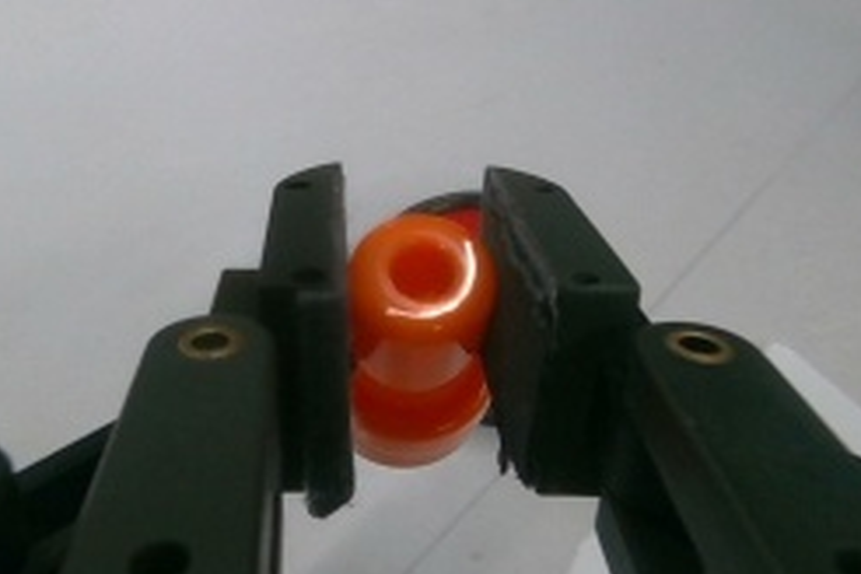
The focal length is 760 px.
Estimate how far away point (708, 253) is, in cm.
23.4
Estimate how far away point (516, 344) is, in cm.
9.5
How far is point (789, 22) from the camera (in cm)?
32.6
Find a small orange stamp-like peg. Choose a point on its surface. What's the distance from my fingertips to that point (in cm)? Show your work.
Where the fingertips would meet: pixel (394, 271), depth ≈ 10.8 cm
Small orange stamp-like peg: pixel (418, 260), depth ≈ 10.6 cm
Forward = object depth - fingertip depth = 10.6 - 10.8 = -0.2 cm
Right of the fingertips ≈ 0.3 cm
Down from the fingertips ≈ -0.1 cm
Total distance = √(forward² + right² + down²) = √((-0.2)² + 0.3² + (-0.1)²) = 0.4 cm
